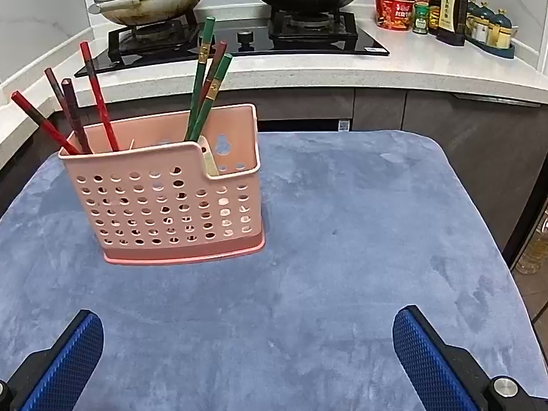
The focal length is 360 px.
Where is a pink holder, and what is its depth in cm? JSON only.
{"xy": [152, 204], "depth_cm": 33.0}
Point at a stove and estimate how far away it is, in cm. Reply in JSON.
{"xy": [283, 31], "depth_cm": 85.1}
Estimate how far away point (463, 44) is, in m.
0.847
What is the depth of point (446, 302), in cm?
31.6
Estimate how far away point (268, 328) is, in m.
0.318
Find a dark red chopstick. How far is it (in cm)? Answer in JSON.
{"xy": [20, 99], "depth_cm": 24.0}
